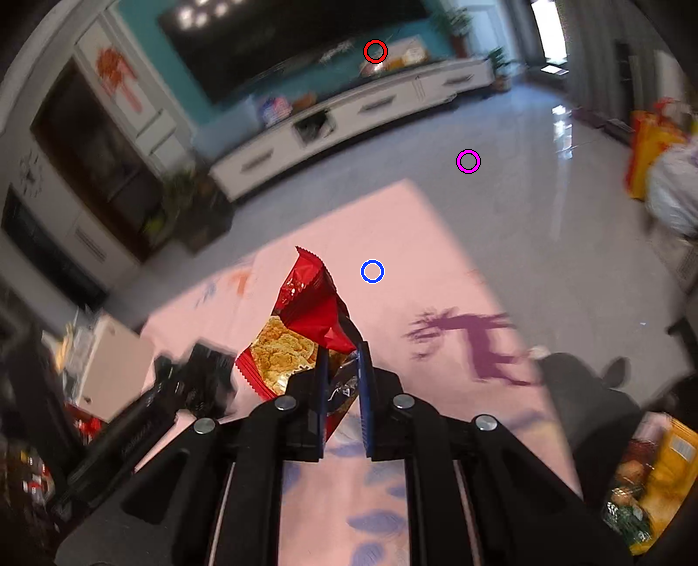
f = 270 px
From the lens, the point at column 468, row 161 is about 1082 mm away.
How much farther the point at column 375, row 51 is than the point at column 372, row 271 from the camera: 1069 mm.
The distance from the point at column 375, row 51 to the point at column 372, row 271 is 1939 mm.
